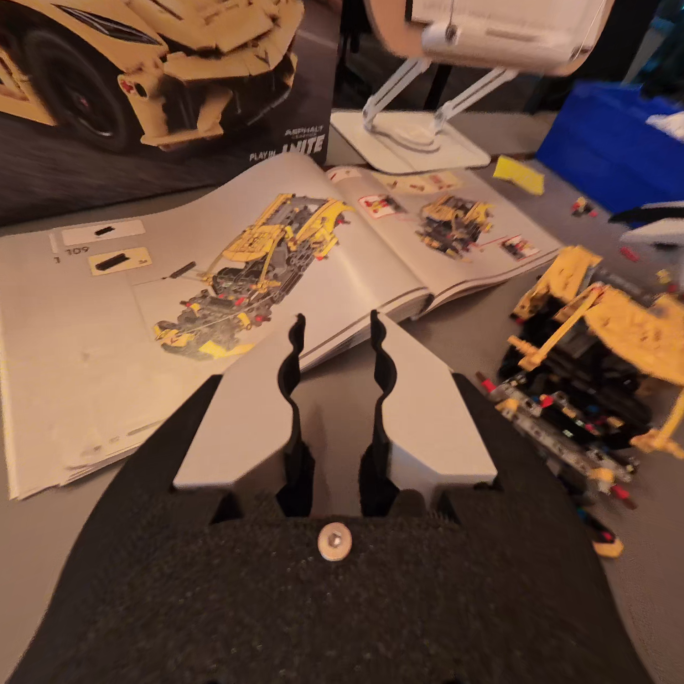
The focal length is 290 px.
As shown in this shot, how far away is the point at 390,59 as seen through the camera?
2895mm

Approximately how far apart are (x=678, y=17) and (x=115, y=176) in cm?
735.3

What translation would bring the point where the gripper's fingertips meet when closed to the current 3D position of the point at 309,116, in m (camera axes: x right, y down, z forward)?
(-0.034, -0.219, 0.145)

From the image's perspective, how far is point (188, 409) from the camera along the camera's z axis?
80 millimetres

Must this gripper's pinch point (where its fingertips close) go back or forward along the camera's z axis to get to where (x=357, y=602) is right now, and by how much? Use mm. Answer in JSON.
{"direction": "back", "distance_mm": 110}

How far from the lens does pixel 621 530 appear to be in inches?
7.21

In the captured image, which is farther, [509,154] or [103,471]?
[509,154]

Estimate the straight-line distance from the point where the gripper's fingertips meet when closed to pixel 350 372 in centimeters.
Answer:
6.6

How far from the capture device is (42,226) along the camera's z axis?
0.22 meters

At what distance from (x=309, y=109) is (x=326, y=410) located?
11.87 inches

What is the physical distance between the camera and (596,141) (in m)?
0.42

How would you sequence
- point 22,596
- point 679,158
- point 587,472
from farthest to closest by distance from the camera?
point 679,158 > point 587,472 > point 22,596

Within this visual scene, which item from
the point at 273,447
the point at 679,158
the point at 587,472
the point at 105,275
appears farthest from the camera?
the point at 679,158

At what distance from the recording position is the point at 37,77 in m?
0.18

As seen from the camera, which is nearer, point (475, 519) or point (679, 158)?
point (475, 519)

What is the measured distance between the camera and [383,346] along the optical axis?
4.24 inches

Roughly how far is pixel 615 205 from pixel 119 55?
2.000ft

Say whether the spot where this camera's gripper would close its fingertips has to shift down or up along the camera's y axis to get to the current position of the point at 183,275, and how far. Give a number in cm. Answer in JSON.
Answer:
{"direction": "up", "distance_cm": 3.7}

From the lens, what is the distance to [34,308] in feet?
0.61

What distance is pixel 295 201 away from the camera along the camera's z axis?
0.792ft

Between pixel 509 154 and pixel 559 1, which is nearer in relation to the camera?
pixel 559 1

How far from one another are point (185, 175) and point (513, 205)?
402mm

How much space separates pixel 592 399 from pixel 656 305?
0.14 m

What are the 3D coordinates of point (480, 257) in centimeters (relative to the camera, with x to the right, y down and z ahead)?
(14.8, -9.0, 30.7)

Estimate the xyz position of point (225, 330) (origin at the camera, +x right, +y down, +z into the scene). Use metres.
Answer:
(-0.082, -0.008, 0.202)

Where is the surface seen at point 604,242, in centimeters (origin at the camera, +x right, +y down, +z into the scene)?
(35.4, -13.4, 38.7)

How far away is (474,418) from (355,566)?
0.05m
